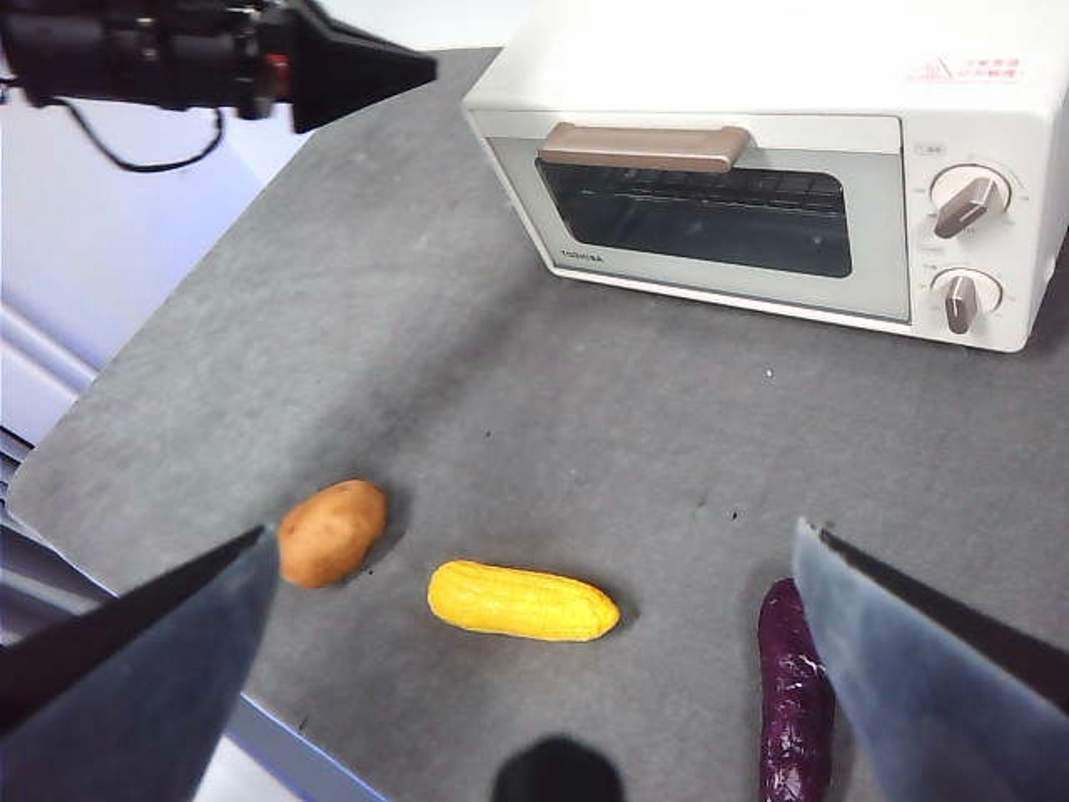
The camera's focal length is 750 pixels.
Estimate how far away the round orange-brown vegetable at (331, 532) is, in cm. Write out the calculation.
Physical size ~ 6.3 cm
Edge pixels: (310, 499), (355, 569)
Apparent size = sqrt((355 - 310)**2 + (569 - 499)**2) = 83 px
Distance from the camera = focal length * physical size / apparent size = 750 * 6.3 / 83 = 56.9 cm
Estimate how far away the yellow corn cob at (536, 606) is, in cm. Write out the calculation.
Physical size ~ 13.0 cm
Edge pixels: (428, 589), (618, 619)
Apparent size = sqrt((618 - 428)**2 + (619 - 589)**2) = 192 px
Distance from the camera = focal length * physical size / apparent size = 750 * 13.0 / 192 = 50.8 cm
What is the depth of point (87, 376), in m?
1.486
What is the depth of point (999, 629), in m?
0.095
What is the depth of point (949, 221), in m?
0.380
